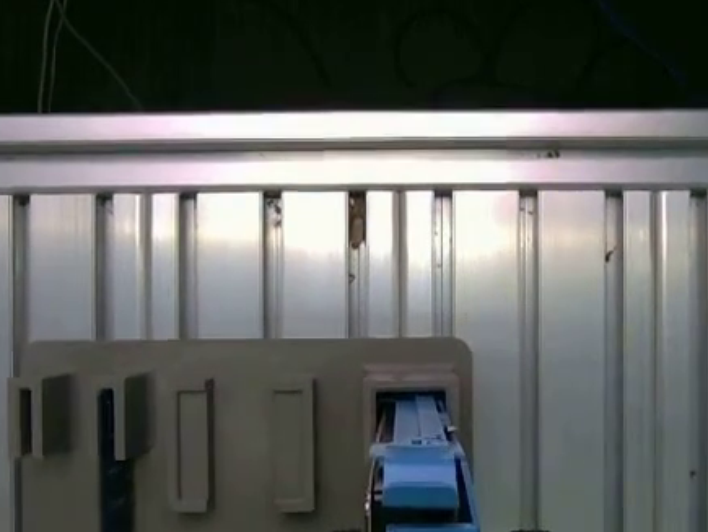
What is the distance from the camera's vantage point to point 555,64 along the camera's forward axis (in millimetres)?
1105

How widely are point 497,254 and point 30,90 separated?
113.6 centimetres

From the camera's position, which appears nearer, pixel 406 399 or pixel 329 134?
pixel 406 399

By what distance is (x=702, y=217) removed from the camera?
0.294 m

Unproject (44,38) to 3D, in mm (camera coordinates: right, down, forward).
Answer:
(-543, -400, 1196)

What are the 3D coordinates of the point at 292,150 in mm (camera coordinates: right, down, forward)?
(-29, -54, 311)

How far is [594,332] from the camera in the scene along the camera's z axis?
0.964 ft

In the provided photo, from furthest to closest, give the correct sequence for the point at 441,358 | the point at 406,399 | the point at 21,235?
the point at 21,235, the point at 441,358, the point at 406,399

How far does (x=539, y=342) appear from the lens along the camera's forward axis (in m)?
0.296

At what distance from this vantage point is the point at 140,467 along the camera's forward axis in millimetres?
296

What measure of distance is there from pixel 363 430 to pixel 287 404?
0.036 metres

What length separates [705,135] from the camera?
0.961ft

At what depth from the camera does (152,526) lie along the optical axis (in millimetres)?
294

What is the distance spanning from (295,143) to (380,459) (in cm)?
18.8

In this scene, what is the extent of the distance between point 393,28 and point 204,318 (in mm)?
944

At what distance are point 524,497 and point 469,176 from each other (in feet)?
0.500

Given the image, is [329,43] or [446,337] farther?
[329,43]

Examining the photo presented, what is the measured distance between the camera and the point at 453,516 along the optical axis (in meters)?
0.140

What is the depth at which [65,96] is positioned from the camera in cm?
117.8

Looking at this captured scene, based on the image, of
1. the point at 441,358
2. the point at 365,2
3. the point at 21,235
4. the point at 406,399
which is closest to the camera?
the point at 406,399

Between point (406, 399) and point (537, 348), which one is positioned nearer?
point (406, 399)

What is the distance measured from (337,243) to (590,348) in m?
0.128

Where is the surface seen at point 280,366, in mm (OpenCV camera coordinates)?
(-33, 46, 293)
